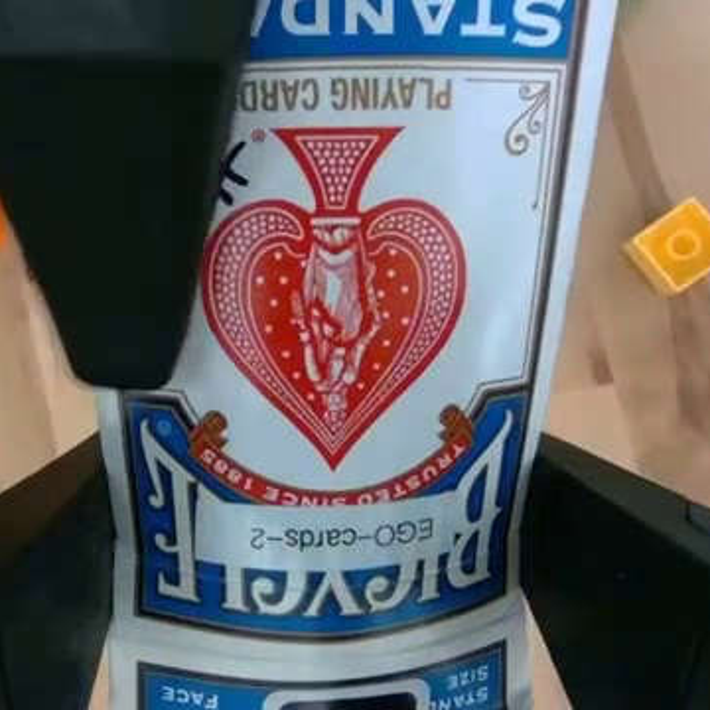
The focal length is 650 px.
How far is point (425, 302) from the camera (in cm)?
7.6
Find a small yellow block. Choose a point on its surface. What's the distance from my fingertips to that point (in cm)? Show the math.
Where the fingertips would meet: at (325, 462), depth: about 10.9 cm
Small yellow block: at (685, 245), depth: about 29.4 cm
Forward = object depth - fingertip depth = 29.4 - 10.9 = 18.5 cm
Right of the fingertips: about 18.4 cm
Down from the fingertips: about -6.8 cm
Total distance = sqrt(forward^2 + right^2 + down^2) = sqrt(18.5^2 + 18.4^2 + (-6.8)^2) = 27.0 cm
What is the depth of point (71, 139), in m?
0.060
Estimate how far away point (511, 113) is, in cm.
7.2
